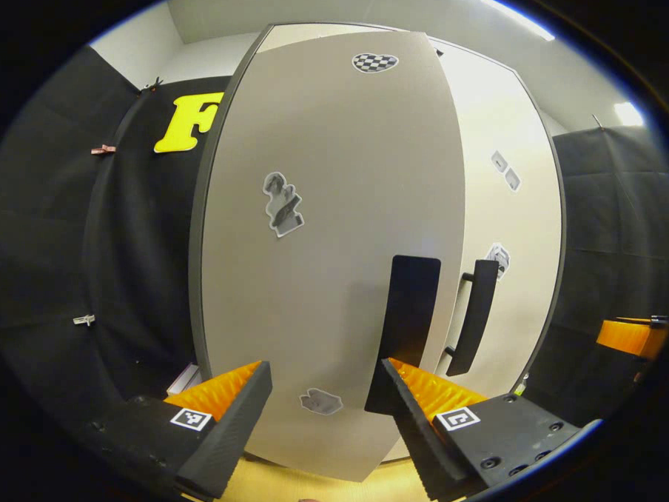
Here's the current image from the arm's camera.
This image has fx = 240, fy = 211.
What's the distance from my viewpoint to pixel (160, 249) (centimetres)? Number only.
65.2

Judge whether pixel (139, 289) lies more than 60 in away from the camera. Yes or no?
No.

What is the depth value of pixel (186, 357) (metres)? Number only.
0.687

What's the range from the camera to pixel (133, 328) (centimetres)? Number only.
60.8

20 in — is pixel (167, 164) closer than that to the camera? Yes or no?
No.

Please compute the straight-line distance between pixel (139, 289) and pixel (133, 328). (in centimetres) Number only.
19.2

